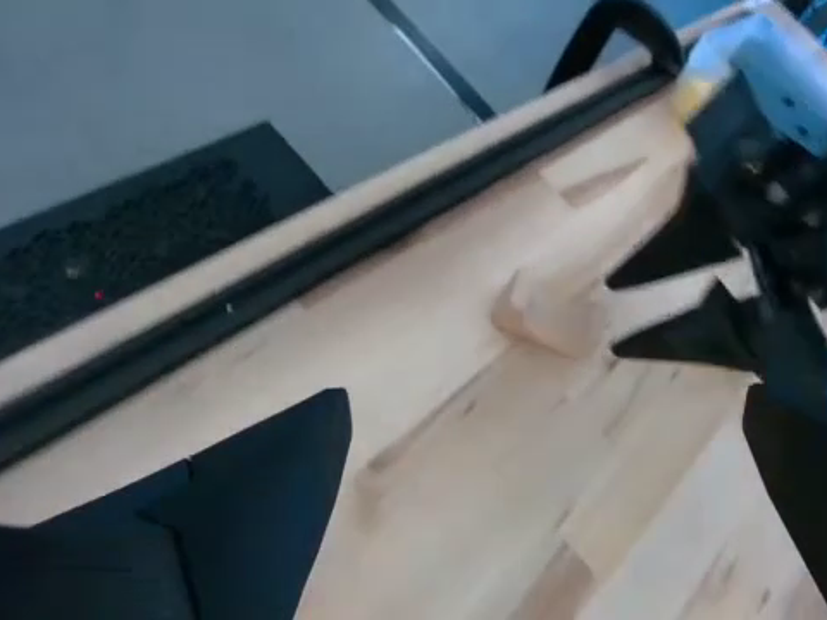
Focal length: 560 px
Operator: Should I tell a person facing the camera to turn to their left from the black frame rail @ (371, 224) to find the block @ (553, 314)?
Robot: yes
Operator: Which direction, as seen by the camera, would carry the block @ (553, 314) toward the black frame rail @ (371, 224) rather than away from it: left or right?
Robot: left
